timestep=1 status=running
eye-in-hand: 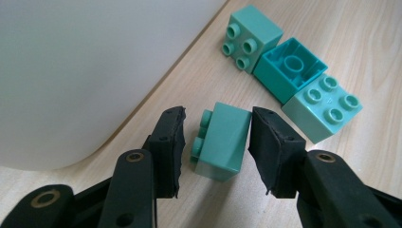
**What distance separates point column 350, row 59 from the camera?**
roughly 170 mm

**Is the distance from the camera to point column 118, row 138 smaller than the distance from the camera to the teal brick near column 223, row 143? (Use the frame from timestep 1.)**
no

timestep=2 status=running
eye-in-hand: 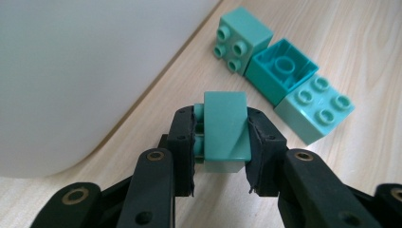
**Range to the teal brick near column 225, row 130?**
roughly 79 mm

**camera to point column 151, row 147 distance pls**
roughly 124 mm

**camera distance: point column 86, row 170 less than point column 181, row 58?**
yes

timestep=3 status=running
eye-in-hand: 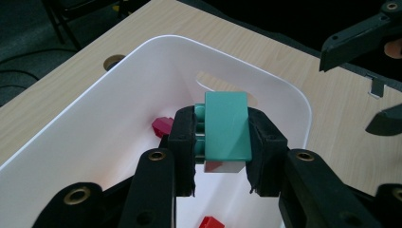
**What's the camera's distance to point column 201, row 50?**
roughly 224 mm

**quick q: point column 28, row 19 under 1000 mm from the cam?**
no

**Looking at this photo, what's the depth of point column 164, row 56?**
roughly 243 mm

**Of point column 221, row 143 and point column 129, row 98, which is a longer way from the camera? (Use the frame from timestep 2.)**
point column 129, row 98

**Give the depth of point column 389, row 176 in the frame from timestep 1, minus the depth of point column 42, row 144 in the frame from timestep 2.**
49 mm

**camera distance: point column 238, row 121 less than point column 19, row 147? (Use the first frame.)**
no

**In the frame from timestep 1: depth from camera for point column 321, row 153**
roughly 66 mm

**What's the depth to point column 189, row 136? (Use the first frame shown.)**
roughly 128 mm

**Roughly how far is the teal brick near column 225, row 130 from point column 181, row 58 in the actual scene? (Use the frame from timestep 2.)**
roughly 94 mm

